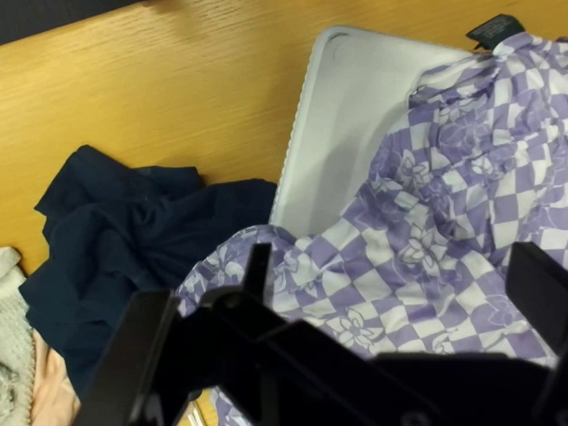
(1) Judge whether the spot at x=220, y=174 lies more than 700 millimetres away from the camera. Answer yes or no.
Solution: No
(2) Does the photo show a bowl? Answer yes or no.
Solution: No
